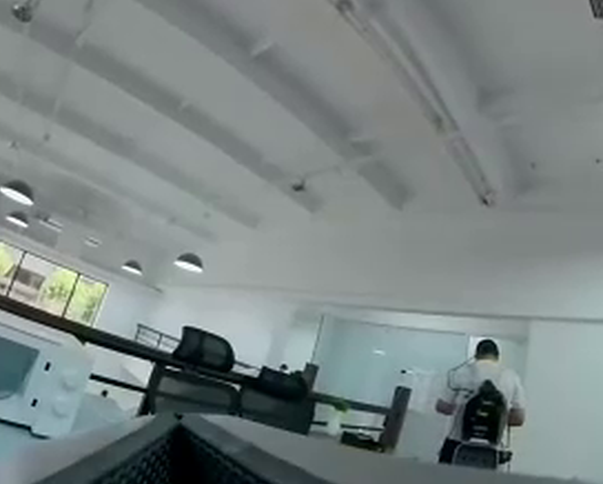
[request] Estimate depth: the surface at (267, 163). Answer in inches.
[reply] about 188.9 inches
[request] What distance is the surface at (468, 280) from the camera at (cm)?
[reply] about 428.1 centimeters
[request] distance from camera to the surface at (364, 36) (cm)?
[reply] about 232.8 centimeters
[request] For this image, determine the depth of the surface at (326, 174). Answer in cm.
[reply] about 456.4 centimeters
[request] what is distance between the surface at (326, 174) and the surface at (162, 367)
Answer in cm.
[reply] about 370.8 centimeters
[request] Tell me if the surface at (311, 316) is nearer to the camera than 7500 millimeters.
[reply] yes
